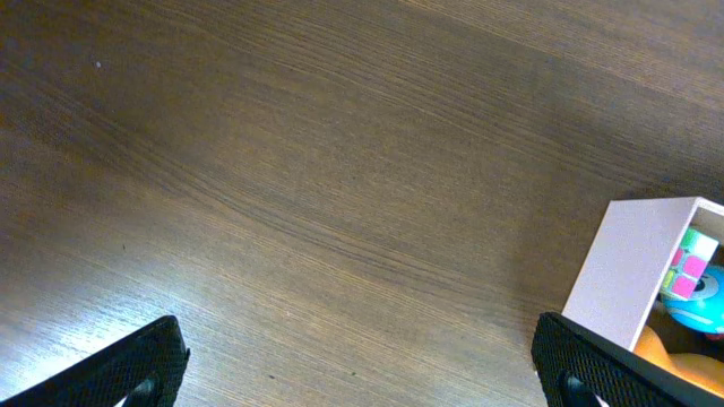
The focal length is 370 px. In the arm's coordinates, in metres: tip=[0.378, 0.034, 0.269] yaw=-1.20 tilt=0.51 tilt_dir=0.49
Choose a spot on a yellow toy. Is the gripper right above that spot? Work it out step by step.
Yellow toy: pixel (695, 367)
Going straight down, the gripper lands at: (379, 252)
Gap right in the image ≈ 0.269 m
Gap up in the image ≈ -0.089 m
Image right, in the arm's axes = (cos(yaw), sin(yaw)) = (cos(-1.20), sin(-1.20)) = (0.362, -0.932)
Image up, in the arm's axes = (-sin(yaw), cos(yaw)) = (0.932, 0.362)
Move = gap right · image right + gap up · image up = 0.269 · (0.362, -0.932) + (-0.089) · (0.932, 0.362) = (0.014, -0.283) m
Goal = tip + move = (0.378, 0.034) + (0.014, -0.283) = (0.392, -0.249) m
Distance to move = √(0.014² + (-0.283)²) = 0.283 m
Lined up (within 0.02 m)? 0.283 ≥ 0.02, so no
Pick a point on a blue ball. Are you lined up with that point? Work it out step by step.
Blue ball: pixel (697, 312)
Going straight down, the gripper lands at: (379, 252)
Gap right in the image ≈ 0.270 m
Gap up in the image ≈ -0.043 m
Image right, in the arm's axes = (cos(yaw), sin(yaw)) = (cos(-1.20), sin(-1.20)) = (0.362, -0.932)
Image up, in the arm's axes = (-sin(yaw), cos(yaw)) = (0.932, 0.362)
Move = gap right · image right + gap up · image up = 0.270 · (0.362, -0.932) + (-0.043) · (0.932, 0.362) = (0.058, -0.267) m
Goal = tip + move = (0.378, 0.034) + (0.058, -0.267) = (0.436, -0.233) m
Distance to move = √(0.058² + (-0.267)²) = 0.273 m
Lined up (within 0.02 m)? 0.273 ≥ 0.02, so no
